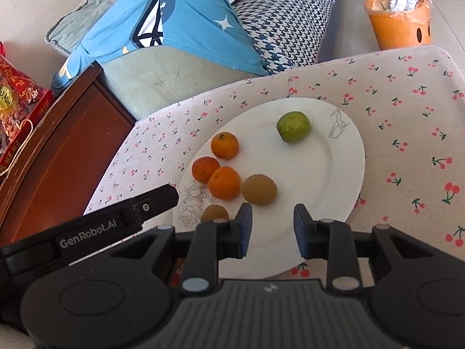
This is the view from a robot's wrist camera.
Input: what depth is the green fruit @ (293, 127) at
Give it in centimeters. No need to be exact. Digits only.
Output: 24
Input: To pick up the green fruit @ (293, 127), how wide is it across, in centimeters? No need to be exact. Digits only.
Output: 3
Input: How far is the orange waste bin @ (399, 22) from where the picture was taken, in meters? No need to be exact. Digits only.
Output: 0.53
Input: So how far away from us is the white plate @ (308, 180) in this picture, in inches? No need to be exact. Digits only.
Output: 9
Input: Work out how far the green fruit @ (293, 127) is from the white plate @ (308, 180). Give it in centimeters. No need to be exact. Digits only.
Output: 5
